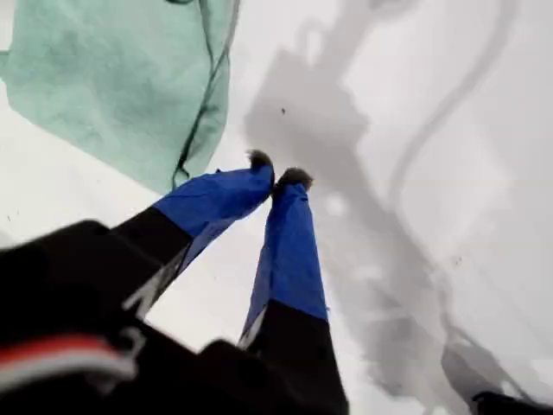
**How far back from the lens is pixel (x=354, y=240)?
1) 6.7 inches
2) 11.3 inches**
2)

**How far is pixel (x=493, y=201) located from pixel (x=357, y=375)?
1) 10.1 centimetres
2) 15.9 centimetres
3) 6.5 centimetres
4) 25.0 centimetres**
2)

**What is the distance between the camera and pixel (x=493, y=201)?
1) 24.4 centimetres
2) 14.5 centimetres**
1)

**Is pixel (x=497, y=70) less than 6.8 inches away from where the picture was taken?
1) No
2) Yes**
1)

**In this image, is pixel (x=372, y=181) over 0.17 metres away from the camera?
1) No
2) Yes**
2)

